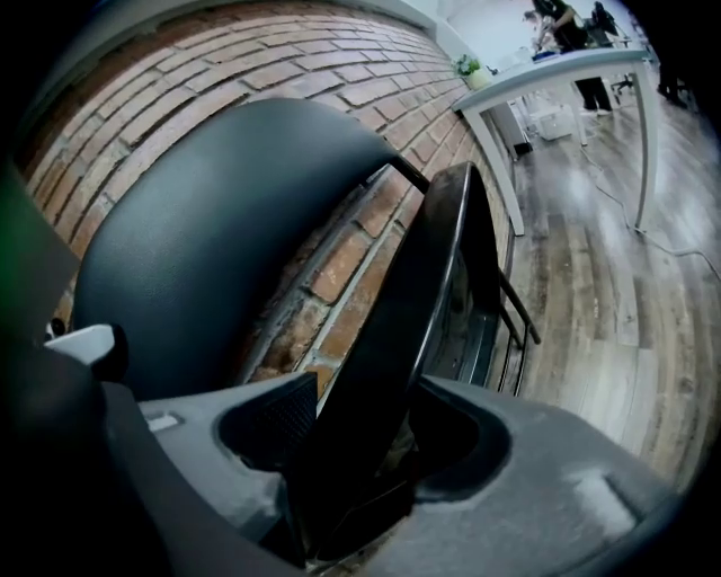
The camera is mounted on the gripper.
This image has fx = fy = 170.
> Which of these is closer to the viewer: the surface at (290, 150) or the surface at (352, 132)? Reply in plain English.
Out of the surface at (290, 150) and the surface at (352, 132), closest to the camera is the surface at (290, 150).
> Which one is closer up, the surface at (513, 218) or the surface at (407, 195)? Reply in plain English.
Depth-wise, of the surface at (513, 218) and the surface at (407, 195), the nearer is the surface at (407, 195).
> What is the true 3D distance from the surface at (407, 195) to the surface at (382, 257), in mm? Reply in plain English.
Measured in 3D, the distance from the surface at (407, 195) to the surface at (382, 257) is 139mm.
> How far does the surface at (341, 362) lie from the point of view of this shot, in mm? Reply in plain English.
Judging by eye, the surface at (341, 362) is 236mm from the camera.
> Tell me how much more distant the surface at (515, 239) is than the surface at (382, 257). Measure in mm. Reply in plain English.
Measured from the camera, the surface at (515, 239) sits behind the surface at (382, 257) by 498mm.
